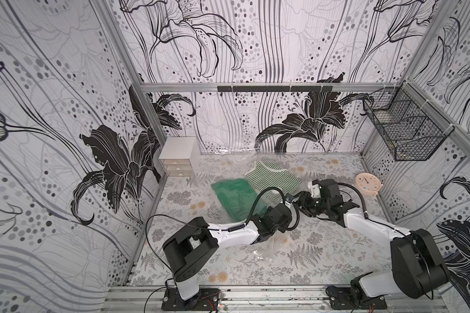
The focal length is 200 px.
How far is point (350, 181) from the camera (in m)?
1.102
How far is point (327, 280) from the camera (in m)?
0.796
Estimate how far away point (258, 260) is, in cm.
84.3
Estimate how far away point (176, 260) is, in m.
0.465
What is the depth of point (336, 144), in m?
1.234
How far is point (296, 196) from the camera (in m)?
0.838
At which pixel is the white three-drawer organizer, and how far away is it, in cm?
(179, 156), 102.5 cm
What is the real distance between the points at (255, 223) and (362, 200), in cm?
35.6
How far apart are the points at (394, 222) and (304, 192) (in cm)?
53.6
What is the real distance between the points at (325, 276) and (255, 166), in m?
0.623
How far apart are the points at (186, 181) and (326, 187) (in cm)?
74.2
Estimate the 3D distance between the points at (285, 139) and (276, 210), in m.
0.635
